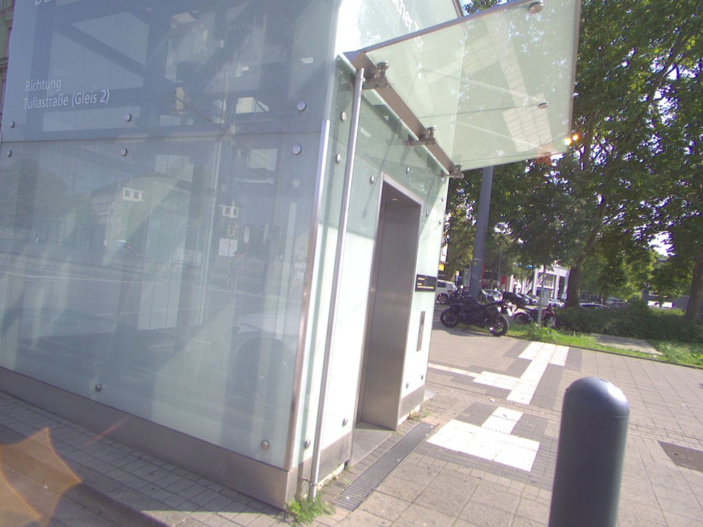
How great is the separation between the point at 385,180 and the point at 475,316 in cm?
993

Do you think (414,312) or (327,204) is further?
(414,312)

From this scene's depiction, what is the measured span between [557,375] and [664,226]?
24756 mm

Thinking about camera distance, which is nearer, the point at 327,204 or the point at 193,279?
the point at 327,204

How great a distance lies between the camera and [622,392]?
704cm

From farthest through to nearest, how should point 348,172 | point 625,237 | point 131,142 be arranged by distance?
point 625,237 > point 131,142 > point 348,172

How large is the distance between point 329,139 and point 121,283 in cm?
182

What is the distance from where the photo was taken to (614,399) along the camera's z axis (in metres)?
6.60

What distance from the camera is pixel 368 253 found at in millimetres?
3183

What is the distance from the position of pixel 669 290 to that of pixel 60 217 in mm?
36832

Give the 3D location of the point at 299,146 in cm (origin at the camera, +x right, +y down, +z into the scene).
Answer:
(-30, -65, 253)

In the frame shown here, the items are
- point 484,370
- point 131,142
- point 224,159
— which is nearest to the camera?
point 224,159

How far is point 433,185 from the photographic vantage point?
14.4ft

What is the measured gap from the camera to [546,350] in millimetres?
10409

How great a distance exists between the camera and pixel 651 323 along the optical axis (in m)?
21.1

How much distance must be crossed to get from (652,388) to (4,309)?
924 cm

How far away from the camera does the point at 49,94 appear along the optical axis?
368cm

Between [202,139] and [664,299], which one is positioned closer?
[202,139]

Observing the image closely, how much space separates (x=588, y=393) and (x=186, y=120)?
269 inches

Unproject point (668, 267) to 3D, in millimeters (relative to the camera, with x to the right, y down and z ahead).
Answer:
(22662, 279, 30827)

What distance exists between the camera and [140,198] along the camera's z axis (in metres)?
3.09

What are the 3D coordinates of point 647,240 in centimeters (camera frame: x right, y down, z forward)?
(1869, -139, 2728)

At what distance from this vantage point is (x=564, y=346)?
11.3m
